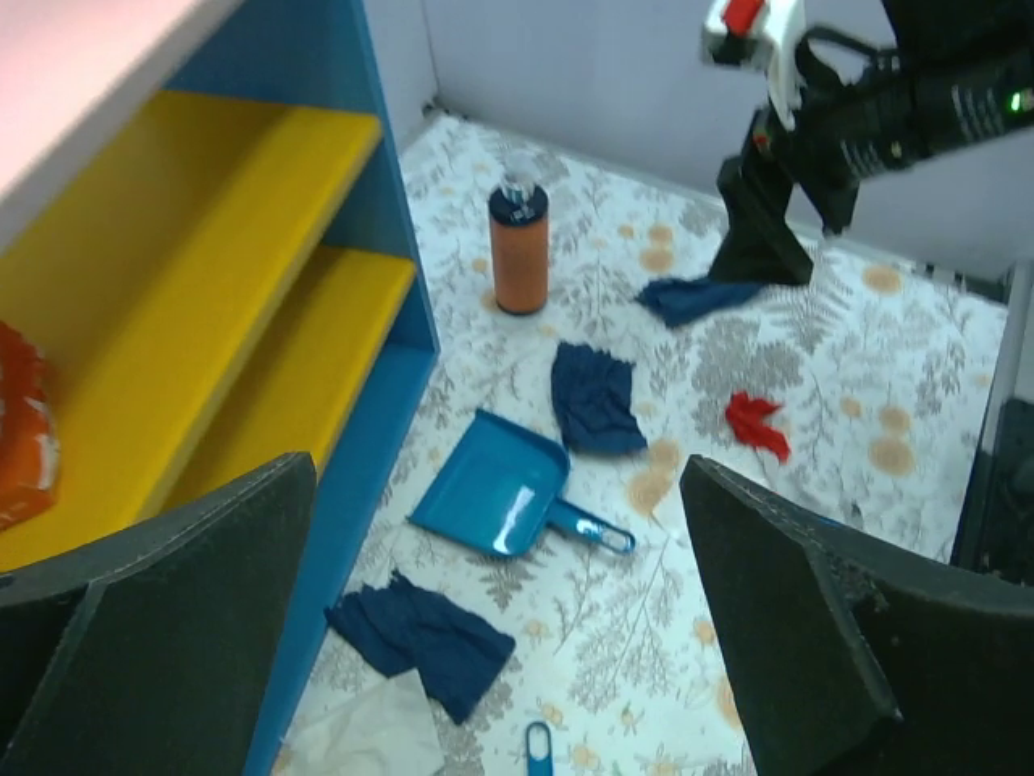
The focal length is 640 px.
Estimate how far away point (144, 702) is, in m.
0.08
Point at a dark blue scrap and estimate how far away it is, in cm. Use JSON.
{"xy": [424, 636], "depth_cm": 49.1}
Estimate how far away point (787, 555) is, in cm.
9.6
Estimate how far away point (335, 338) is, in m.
0.48
